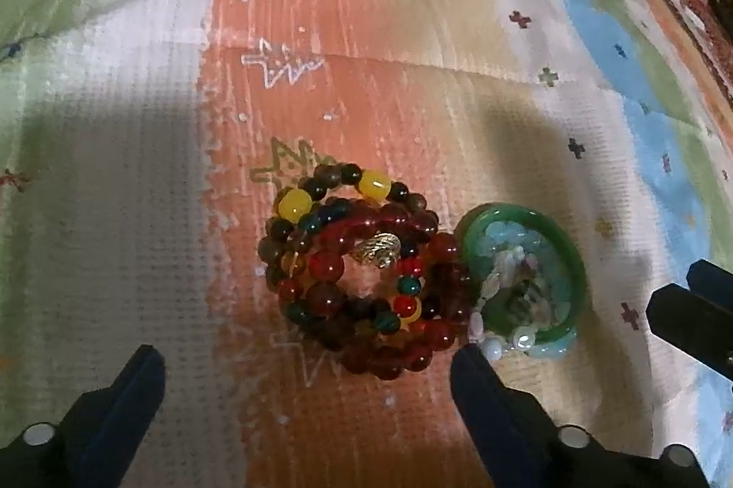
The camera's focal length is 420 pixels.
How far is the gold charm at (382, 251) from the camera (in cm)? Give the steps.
Physical size ≈ 1.9 cm
Edge pixels: (358, 262), (400, 243)
Size in pixels = sqrt((400 - 358)^2 + (262 - 243)^2) = 46 px
Depth = focal length * physical size / size in pixels = 420 * 1.9 / 46 = 17.3 cm
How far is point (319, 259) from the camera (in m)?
0.158
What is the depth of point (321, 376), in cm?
15.5
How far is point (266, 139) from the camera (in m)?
0.187
